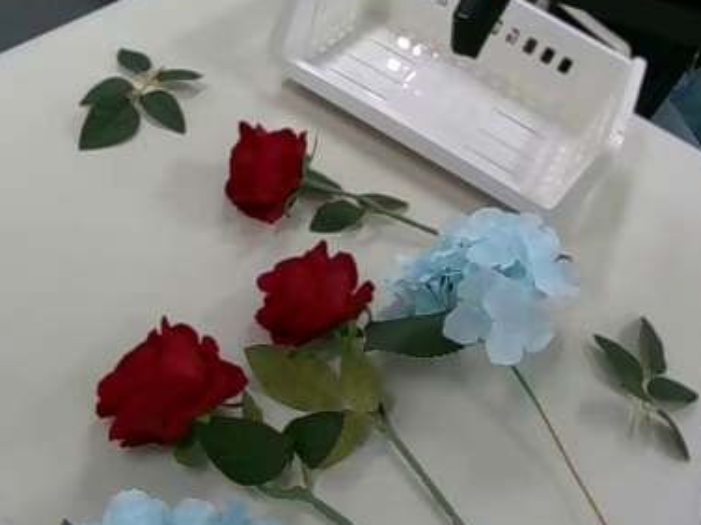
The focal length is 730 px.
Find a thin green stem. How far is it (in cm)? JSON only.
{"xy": [381, 423], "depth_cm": 52.8}
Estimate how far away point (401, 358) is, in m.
0.580
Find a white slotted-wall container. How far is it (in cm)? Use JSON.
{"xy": [543, 112], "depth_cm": 92.2}
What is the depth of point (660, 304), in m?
0.744
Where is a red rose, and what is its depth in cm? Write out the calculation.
Pixel: (161, 390)
Endpoints: (110, 437), (215, 343)
Span in the image = √((215 - 110)² + (437 - 343)²) = 141 px
Real span ≈ 8.2 cm
Distance = focal length · real span / span in the image = 730 · 8.2 / 141 = 42.5 cm
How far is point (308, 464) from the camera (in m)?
0.449
